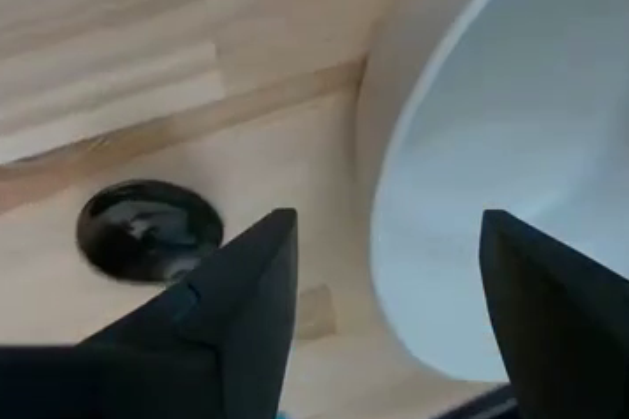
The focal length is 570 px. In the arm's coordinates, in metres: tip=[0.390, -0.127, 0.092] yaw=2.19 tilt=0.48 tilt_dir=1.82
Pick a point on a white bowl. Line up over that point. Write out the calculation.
White bowl: at (610, 58)
Spot straight below the gripper: (255, 76)
Offset right in the image ≈ 0.141 m
Offset up in the image ≈ -0.014 m (measured in the arm's xy plane; from this camera angle, the point appears above the landing spot)
Image right, in the arm's axes = (cos(yaw), sin(yaw)) = (cos(2.19), sin(2.19)) = (-0.580, 0.814)
Image up, in the arm's axes = (-sin(yaw), cos(yaw)) = (-0.814, -0.580)
Move = offset right * image right + offset up * image up = 0.141 * (-0.580, 0.814) + (-0.014) * (-0.814, -0.580) = (-0.070, 0.123) m
New position = tip + move = (0.390, -0.127) + (-0.070, 0.123) = (0.320, -0.004) m
Length of the move = sqrt((-0.070)^2 + 0.123^2) = 0.142 m
Lined up to begin with (within 0.02 m)? 0.142 >= 0.02, so no
